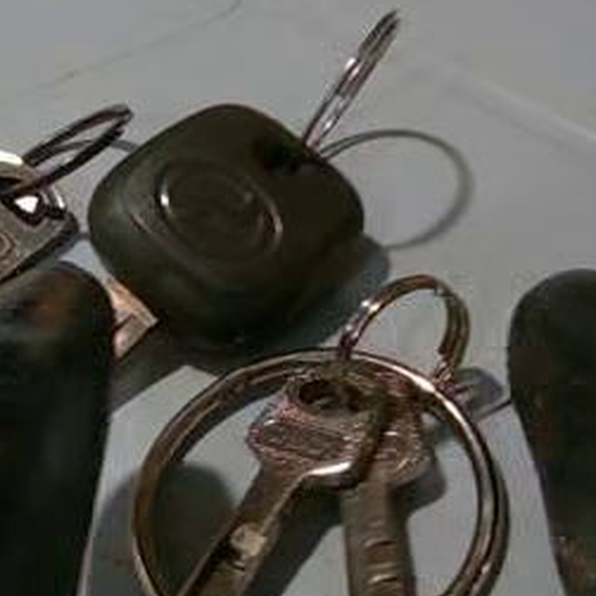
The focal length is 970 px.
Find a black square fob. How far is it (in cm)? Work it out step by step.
Pixel: (224, 217)
Edges: (143, 145), (310, 303)
Span in the image = sqrt((310 - 143)^2 + (303 - 145)^2) = 230 px
Physical span: about 3.2 cm
Distance = focal length * physical span / span in the image = 970 * 3.2 / 230 = 13.5 cm
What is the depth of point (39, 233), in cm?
14.5
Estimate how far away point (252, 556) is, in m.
0.10
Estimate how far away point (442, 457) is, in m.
0.11
